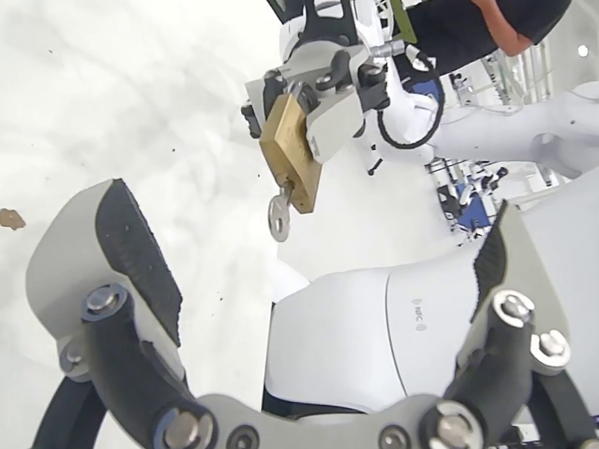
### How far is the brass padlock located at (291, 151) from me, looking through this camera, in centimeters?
approx. 14.6 centimeters

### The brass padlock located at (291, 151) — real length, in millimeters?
approx. 50 millimeters

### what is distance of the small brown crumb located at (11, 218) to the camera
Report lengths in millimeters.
approx. 193 millimeters

